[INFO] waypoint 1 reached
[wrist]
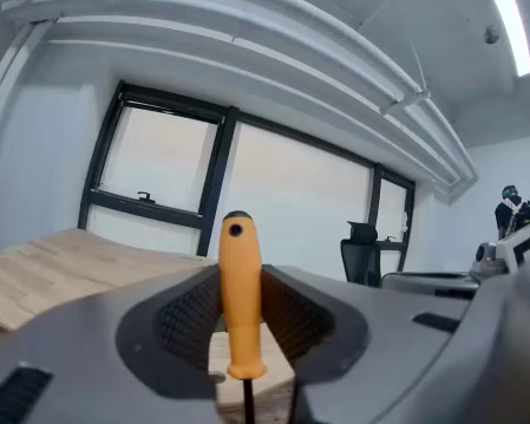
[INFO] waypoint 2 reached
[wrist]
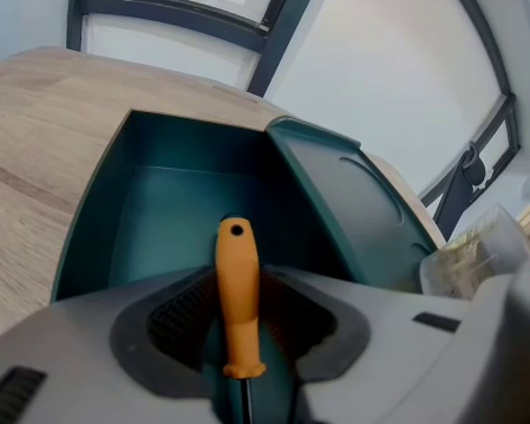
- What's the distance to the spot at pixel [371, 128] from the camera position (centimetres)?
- 84 cm.
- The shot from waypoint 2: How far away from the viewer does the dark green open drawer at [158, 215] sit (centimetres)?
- 12 cm.
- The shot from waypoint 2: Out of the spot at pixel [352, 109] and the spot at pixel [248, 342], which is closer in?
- The spot at pixel [248, 342].
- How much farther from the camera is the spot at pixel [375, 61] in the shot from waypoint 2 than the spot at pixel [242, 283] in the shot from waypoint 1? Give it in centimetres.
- 45 cm.
